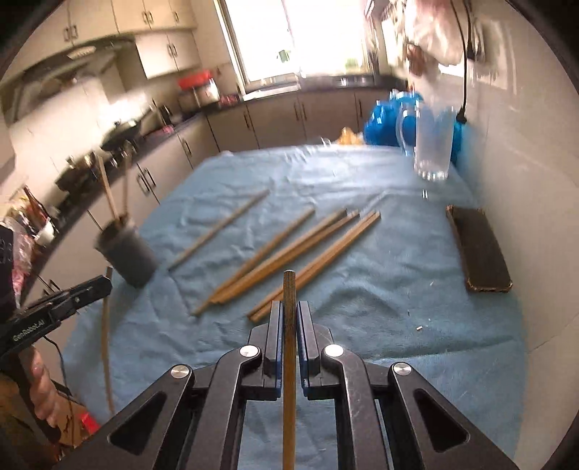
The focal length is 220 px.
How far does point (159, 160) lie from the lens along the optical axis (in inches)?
42.92

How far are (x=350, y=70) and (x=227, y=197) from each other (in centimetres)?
177.4

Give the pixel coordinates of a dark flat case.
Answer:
(478, 250)

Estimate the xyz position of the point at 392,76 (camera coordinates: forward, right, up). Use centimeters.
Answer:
(113.9, 80.4, 129.9)

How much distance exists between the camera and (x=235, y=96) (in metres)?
1.58

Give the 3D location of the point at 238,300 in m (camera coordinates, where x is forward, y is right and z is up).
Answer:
(0.263, -0.058, -0.063)

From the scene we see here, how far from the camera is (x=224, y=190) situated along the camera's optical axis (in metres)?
0.47

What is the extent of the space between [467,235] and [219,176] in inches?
21.40

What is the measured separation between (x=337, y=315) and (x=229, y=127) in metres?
1.65

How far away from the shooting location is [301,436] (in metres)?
0.14

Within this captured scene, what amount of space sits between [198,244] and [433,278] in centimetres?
35.0

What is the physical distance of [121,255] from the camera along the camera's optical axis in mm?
268

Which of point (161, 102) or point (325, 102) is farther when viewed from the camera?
point (161, 102)

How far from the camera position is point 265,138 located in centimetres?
147.3

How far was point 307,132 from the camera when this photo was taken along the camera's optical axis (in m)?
1.36

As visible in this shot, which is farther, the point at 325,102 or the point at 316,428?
the point at 325,102

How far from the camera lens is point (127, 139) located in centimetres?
99.2

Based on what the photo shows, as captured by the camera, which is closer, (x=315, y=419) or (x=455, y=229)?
(x=315, y=419)
